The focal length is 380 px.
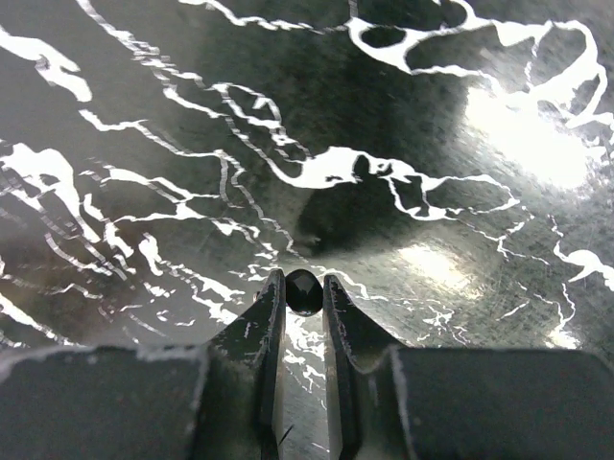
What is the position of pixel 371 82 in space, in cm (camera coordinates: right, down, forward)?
(2.0, -5.0, 12.4)

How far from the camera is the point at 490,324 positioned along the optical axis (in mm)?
158

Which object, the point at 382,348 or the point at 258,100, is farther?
the point at 258,100

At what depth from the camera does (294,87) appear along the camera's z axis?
131mm

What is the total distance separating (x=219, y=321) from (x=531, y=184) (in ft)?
0.515

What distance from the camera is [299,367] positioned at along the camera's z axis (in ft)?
0.660

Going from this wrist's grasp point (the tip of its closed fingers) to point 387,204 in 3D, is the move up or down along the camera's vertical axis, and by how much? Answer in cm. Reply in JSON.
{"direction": "up", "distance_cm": 3.1}

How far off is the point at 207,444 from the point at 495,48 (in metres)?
0.124

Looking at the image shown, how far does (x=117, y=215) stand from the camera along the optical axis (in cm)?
18.1

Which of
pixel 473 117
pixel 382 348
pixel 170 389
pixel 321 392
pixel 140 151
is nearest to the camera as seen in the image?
pixel 170 389

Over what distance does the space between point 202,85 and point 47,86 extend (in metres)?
0.073

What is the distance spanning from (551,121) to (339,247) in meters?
0.086

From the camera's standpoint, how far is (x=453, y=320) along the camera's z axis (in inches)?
6.36

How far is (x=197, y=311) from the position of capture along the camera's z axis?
20.0 centimetres

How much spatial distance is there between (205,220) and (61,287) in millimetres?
119

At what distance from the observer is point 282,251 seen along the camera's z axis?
0.167m

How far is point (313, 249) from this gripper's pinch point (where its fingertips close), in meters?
0.018

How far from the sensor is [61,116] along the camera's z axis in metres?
0.162

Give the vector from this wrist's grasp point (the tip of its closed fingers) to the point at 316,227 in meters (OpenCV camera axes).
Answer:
(0.004, -0.022, 0.007)

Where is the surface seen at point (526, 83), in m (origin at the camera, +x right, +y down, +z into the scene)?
(0.065, -0.046, 0.113)

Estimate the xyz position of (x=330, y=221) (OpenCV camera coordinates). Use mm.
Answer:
(8, -5, 153)

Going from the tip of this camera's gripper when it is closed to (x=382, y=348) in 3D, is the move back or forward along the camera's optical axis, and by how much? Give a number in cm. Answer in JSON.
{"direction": "back", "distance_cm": 7.2}

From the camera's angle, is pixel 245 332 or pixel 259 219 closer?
pixel 245 332

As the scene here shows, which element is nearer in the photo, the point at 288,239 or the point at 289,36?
the point at 289,36

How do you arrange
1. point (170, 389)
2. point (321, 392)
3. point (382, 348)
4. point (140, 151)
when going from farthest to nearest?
1. point (321, 392)
2. point (140, 151)
3. point (382, 348)
4. point (170, 389)

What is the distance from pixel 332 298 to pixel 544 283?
88 millimetres

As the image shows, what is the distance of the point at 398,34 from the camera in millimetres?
115
